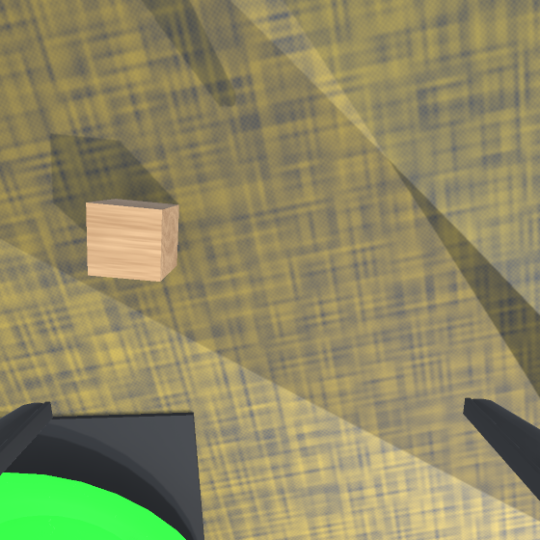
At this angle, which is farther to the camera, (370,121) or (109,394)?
(109,394)

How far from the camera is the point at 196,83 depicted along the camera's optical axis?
163 mm

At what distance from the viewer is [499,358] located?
0.198 meters

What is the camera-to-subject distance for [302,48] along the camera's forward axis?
16.0 centimetres

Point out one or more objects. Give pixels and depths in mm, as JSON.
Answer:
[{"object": "cube", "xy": [131, 239], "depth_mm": 149}]

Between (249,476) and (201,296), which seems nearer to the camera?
(201,296)

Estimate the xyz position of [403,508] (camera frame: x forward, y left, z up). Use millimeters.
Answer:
(222, -82, -146)

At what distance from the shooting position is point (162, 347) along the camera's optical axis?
0.194 meters

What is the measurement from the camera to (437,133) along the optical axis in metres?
0.170

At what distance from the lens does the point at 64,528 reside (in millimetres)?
213

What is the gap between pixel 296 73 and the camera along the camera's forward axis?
16.3 cm

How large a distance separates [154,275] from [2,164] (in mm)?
94

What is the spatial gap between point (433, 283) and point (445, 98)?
88mm

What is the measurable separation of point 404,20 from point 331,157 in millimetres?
64

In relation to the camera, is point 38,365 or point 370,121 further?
point 38,365

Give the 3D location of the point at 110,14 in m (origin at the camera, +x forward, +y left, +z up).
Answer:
(0.156, 0.069, 0.110)

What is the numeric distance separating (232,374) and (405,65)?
17.3cm

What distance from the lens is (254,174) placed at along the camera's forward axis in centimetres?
17.3
